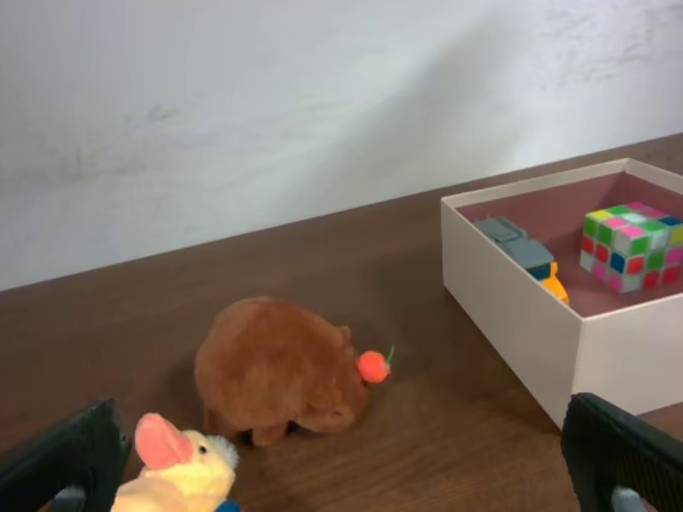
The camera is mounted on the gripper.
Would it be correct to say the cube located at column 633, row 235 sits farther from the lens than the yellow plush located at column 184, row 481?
Yes.
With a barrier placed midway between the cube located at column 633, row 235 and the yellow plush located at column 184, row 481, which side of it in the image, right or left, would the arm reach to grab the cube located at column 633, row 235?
Right.
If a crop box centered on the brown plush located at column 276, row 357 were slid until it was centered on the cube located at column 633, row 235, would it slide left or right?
Right.
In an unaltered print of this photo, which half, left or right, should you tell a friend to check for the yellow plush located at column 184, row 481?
Left.
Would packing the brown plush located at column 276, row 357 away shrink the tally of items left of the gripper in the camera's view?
Yes.
